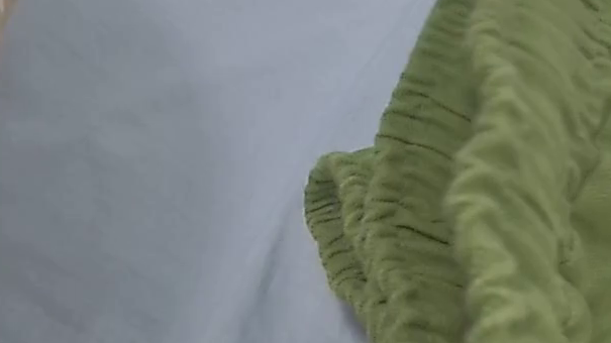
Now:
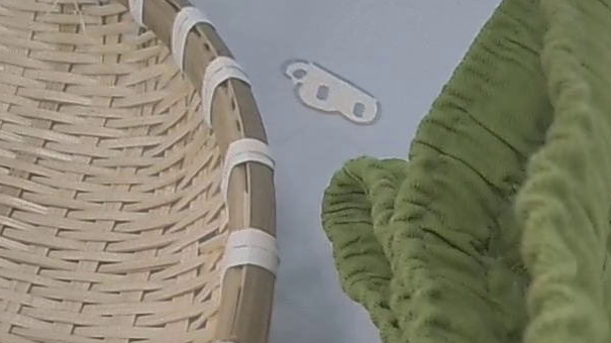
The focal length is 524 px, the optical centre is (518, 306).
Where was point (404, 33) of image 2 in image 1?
out of view
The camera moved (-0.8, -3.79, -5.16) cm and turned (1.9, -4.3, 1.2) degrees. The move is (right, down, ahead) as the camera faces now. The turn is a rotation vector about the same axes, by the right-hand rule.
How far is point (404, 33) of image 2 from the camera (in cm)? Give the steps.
In image 1: out of view, so can't triangulate
Depth: about 29.8 cm
